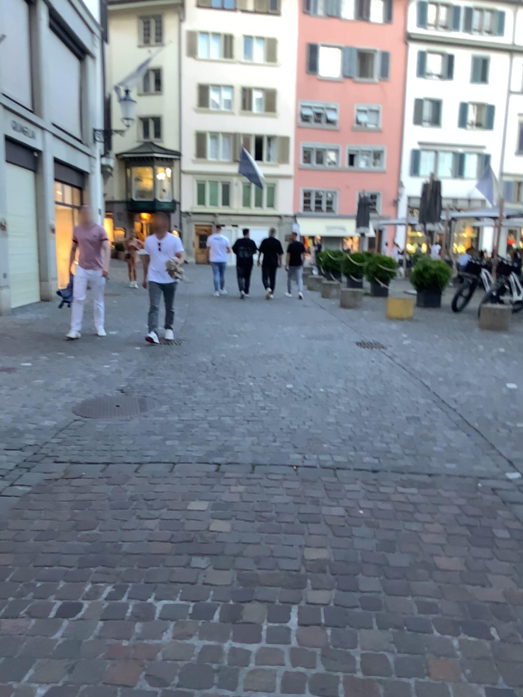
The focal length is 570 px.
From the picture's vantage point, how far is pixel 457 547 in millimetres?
2488

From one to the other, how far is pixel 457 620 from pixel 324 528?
760 mm

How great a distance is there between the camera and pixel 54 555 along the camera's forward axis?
7.97ft

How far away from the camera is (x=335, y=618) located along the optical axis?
78.5 inches

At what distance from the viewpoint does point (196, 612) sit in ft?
6.63

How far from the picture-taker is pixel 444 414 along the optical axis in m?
4.50

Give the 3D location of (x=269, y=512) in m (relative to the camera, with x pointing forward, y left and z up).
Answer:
(2.80, -0.05, -0.83)

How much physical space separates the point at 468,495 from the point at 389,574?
3.17 ft

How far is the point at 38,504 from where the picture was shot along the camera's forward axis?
2.94 metres

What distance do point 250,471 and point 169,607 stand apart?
132 cm

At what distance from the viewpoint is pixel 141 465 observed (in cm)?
341

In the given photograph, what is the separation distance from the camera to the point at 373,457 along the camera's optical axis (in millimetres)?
3566

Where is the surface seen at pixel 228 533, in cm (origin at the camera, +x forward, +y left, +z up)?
(258, 14, -87)

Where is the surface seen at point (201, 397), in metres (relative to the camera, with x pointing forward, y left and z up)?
(4.88, 0.50, -0.48)

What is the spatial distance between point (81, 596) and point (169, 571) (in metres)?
0.33

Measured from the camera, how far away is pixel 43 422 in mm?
4273
